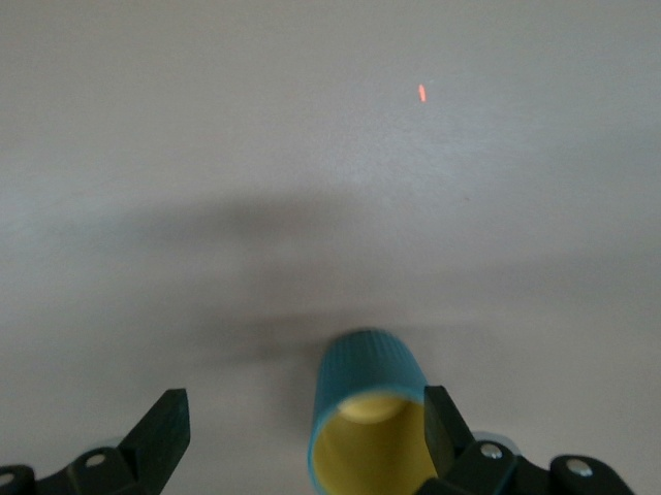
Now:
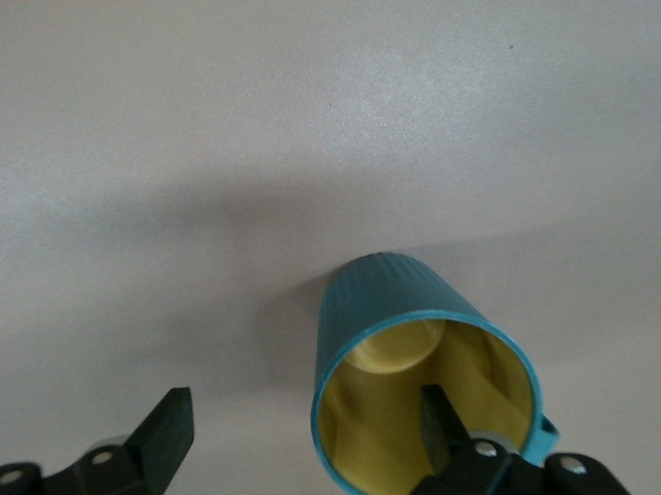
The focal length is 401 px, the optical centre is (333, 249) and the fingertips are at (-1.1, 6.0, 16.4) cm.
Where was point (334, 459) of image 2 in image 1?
[325, 485]
